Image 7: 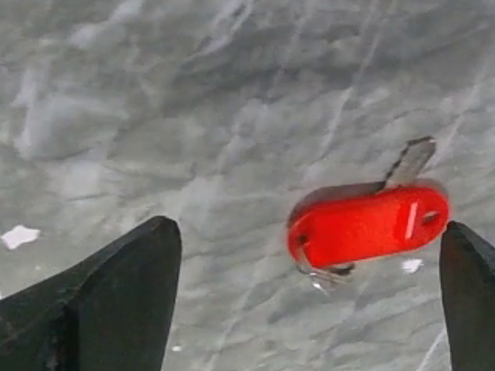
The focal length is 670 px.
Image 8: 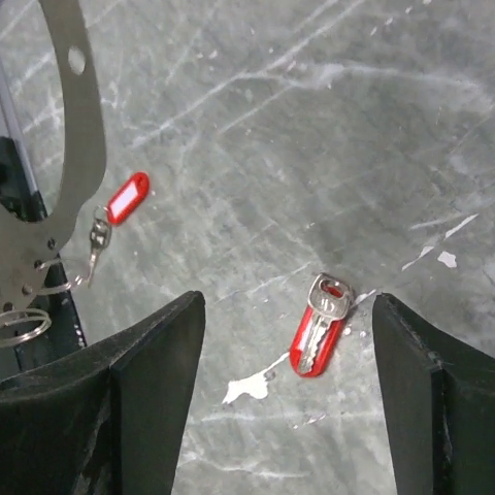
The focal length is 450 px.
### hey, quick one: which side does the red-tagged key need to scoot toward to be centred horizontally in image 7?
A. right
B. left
B

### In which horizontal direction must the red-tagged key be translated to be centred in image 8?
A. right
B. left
B

